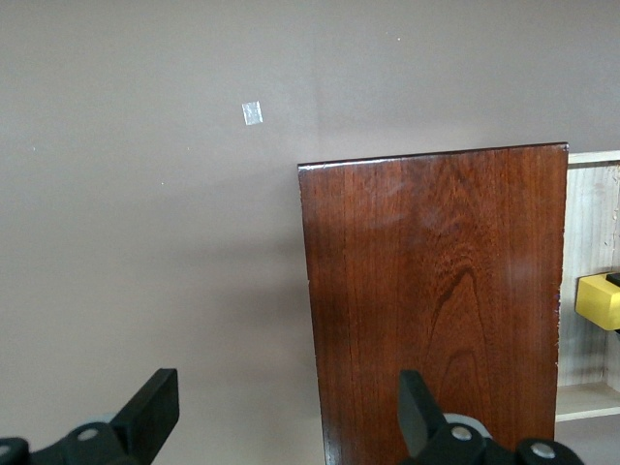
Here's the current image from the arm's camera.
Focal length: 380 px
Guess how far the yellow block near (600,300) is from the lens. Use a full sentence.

The yellow block near (600,300) appears at a camera distance of 44.7 centimetres.

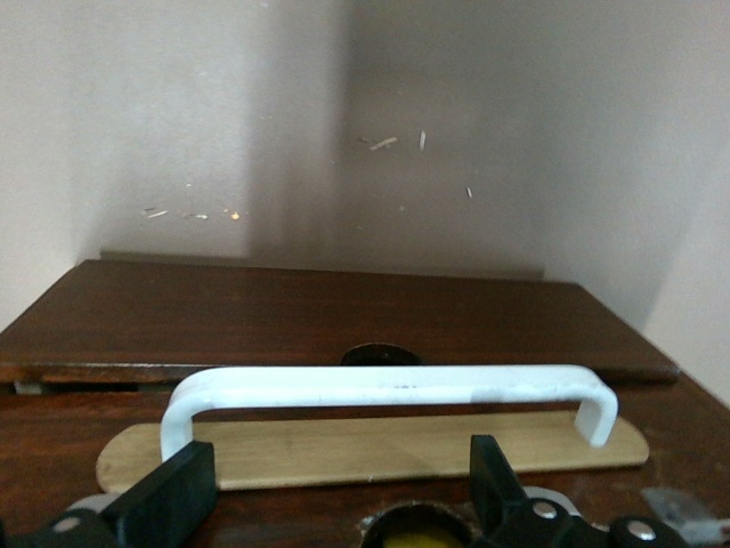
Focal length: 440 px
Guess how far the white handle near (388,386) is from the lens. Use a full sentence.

The white handle near (388,386) appears at a camera distance of 14.5 centimetres.

